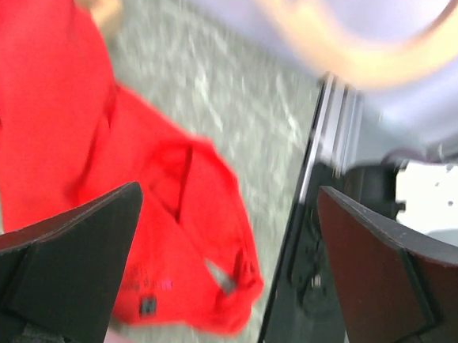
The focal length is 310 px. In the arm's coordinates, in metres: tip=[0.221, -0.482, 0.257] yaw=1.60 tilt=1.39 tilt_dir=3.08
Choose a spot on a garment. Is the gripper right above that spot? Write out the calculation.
Garment: pixel (73, 135)
Going straight down, the gripper lands at: (147, 259)
Offset right in the image ~ -0.094 m
Offset up in the image ~ 0.100 m
Image right, in the arm's axes = (cos(yaw), sin(yaw)) = (cos(1.60), sin(1.60)) = (-0.029, 1.000)
Image up, in the arm's axes = (-sin(yaw), cos(yaw)) = (-1.000, -0.029)
Move = offset right * image right + offset up * image up = -0.094 * (-0.029, 1.000) + 0.100 * (-1.000, -0.029) = (-0.097, -0.097) m
Target = tip + move = (0.221, -0.482) + (-0.097, -0.097) = (0.124, -0.579) m
Length of the move = sqrt((-0.097)**2 + (-0.097)**2) = 0.137 m
Lined up (within 0.02 m)? 0.137 >= 0.02, so no
